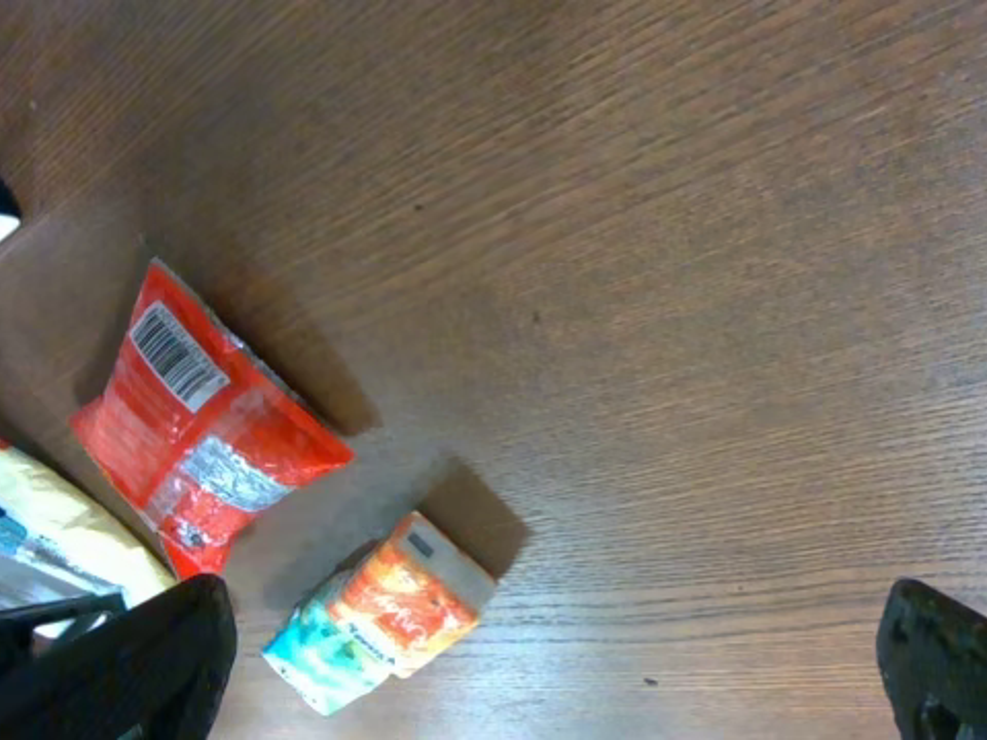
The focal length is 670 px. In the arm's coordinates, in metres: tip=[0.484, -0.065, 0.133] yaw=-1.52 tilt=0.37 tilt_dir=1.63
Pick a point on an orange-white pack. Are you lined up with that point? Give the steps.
Orange-white pack: pixel (200, 434)
Going straight down, the gripper lands at: (715, 307)
Offset right in the picture ≈ -0.203 m
Offset up in the picture ≈ -0.074 m
Picture right, in the arm's axes = (cos(yaw), sin(yaw)) = (cos(-1.52), sin(-1.52)) = (0.051, -0.999)
Picture up, in the arm's axes = (-sin(yaw), cos(yaw)) = (0.999, 0.051)
Move = offset right × picture right + offset up × picture up = -0.203 × (0.051, -0.999) + (-0.074) × (0.999, 0.051) = (-0.084, 0.199) m
Goal = tip + move = (0.484, -0.065) + (-0.084, 0.199) = (0.400, 0.134) m
Distance to move = √((-0.084)² + 0.199²) = 0.216 m
Lined up (within 0.02 m)? 0.216 ≥ 0.02, so no
